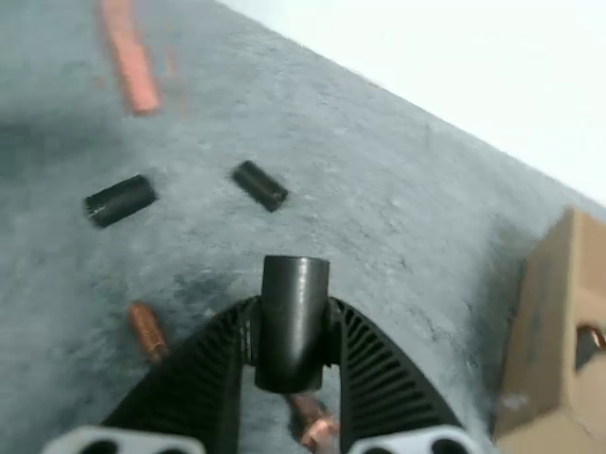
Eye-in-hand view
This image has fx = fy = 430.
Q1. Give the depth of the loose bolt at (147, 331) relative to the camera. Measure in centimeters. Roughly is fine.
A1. About 19 cm from the camera.

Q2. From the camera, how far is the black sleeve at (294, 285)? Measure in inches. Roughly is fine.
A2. Roughly 5 in from the viewpoint.

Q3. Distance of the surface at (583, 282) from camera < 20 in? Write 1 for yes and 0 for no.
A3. 1

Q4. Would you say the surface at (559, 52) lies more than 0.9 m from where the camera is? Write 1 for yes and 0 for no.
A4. 0

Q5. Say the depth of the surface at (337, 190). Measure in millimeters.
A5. That's 303 mm.

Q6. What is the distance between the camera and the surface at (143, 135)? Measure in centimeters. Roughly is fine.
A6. Close to 29 cm.

